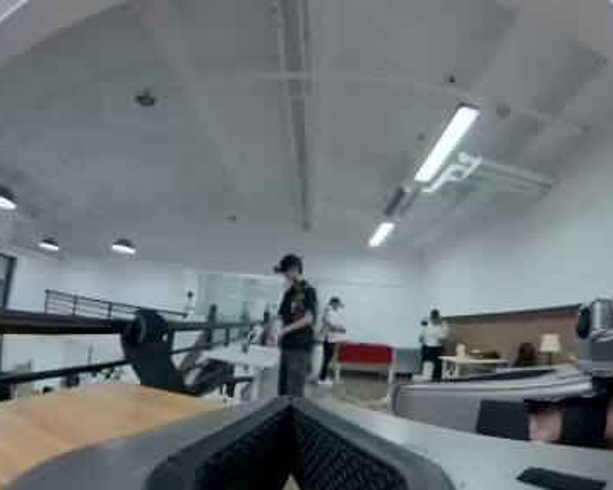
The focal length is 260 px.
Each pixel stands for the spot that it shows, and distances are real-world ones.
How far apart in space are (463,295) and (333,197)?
3.040 meters

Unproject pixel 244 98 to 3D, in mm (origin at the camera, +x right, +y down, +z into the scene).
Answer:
(-673, -1664, 2679)

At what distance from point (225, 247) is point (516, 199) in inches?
218.52

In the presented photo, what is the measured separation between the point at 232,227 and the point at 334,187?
267.3 cm

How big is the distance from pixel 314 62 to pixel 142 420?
2.765 m

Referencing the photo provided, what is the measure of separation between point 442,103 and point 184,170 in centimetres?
371.2

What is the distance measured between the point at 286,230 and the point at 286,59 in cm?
402.1

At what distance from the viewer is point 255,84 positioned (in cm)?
249.3

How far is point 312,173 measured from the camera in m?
3.887

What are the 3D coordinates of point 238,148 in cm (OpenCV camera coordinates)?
(-93.9, -139.1, 350.4)

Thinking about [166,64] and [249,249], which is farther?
[249,249]

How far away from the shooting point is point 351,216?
5272 millimetres

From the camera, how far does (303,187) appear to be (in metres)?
4.350

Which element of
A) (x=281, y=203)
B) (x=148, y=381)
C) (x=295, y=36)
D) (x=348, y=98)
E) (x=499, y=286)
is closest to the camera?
(x=148, y=381)

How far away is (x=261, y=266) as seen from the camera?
564.4cm

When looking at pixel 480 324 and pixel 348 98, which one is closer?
pixel 348 98

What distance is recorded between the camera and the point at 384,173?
12.706ft

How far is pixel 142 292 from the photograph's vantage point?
5025 millimetres

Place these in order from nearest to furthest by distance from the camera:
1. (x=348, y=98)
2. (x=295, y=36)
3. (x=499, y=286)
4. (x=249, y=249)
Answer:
1. (x=295, y=36)
2. (x=348, y=98)
3. (x=499, y=286)
4. (x=249, y=249)

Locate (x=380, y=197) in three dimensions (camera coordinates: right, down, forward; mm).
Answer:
(1318, -841, 4517)

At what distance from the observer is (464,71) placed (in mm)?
2019

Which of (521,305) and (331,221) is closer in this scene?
(521,305)

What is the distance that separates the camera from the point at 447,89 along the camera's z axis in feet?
6.690
